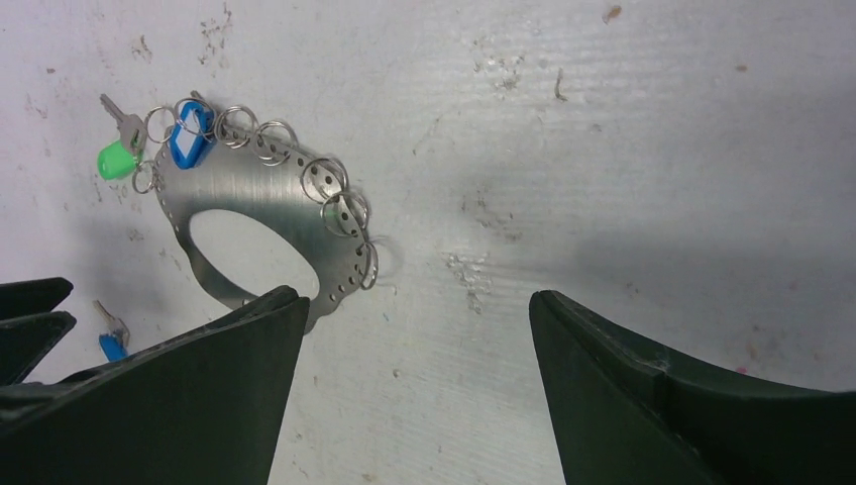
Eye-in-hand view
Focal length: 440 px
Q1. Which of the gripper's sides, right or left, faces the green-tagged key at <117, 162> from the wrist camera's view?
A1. Left.

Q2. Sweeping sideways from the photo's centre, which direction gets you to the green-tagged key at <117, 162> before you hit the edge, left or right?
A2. Left.

